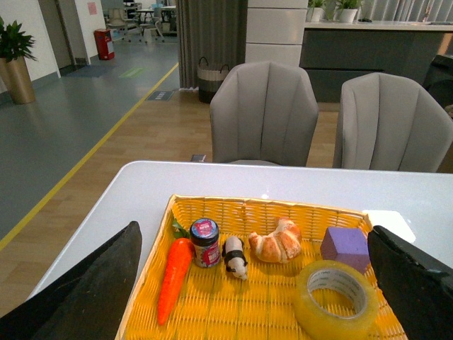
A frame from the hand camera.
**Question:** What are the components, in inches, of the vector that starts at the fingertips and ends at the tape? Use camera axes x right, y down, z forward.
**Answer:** (4.7, 7.0, 10.5)

